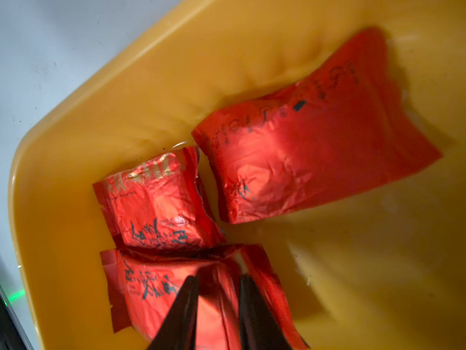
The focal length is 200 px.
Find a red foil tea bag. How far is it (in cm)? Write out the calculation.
Location: (152, 199)
Endpoints: (143, 163), (170, 251)
Apparent size = sqrt((170 - 143)**2 + (251 - 163)**2) = 92 px
Actual size ~ 4.7 cm
Distance from the camera = focal length * actual size / apparent size = 200 * 4.7 / 92 = 10.2 cm
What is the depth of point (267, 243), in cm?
11.6
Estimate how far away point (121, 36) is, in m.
0.148
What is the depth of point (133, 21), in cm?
14.2
